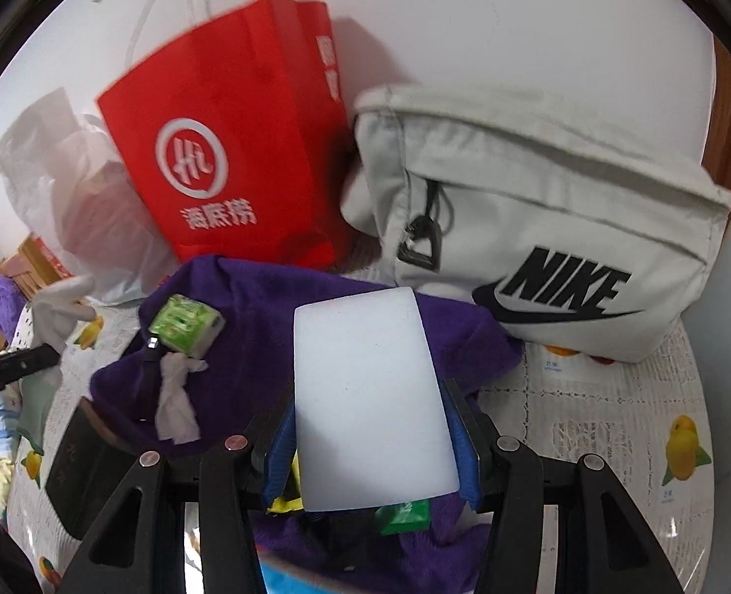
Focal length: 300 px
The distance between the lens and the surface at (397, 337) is 11.5cm.
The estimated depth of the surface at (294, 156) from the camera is 21.8cm.
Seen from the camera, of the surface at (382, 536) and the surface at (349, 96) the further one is the surface at (349, 96).
